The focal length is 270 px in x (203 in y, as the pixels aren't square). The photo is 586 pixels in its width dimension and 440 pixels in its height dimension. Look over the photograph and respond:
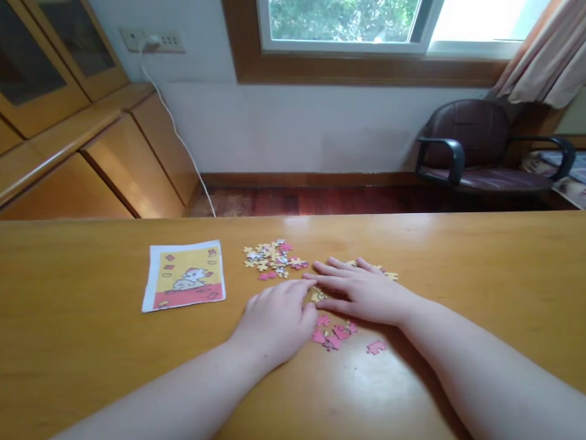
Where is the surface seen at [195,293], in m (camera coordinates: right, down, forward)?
(-0.140, 0.139, 0.370)

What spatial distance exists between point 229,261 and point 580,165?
6.138 feet

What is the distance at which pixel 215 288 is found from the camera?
375 millimetres

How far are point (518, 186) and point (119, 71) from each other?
1.960 metres

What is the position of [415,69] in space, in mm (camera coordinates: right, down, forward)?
(591, -948, 1410)

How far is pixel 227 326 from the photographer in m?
0.325

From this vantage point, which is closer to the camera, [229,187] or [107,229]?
[107,229]

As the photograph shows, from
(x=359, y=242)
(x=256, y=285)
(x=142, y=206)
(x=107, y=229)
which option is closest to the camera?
(x=256, y=285)

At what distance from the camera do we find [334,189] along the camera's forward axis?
1.871 meters

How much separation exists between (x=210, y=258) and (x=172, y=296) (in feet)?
0.309

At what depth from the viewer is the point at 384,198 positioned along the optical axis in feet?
5.813

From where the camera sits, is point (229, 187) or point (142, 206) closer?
point (142, 206)

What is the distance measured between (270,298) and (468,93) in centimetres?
181.3

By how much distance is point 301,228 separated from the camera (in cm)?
49.7

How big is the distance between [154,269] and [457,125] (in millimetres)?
1694

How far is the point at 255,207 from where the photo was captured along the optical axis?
5.601ft

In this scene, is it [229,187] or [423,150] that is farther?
[229,187]

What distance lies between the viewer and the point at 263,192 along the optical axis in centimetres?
182.2

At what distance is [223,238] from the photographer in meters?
0.473

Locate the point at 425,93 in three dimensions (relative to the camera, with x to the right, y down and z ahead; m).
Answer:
(0.697, -0.872, 1.509)

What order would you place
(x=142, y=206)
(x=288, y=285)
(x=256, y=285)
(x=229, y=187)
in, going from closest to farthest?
(x=288, y=285) < (x=256, y=285) < (x=142, y=206) < (x=229, y=187)

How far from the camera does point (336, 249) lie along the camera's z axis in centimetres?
44.3

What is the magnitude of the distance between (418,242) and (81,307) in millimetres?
516
